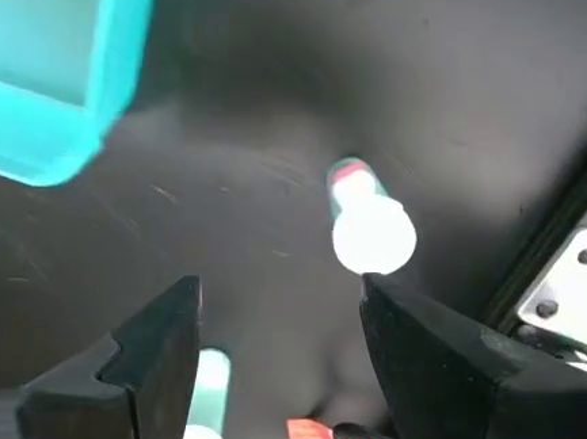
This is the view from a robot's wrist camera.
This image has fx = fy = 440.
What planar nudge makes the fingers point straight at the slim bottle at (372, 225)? Right 0.031 m, then up 0.003 m.
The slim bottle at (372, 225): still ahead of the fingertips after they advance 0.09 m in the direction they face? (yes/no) No.
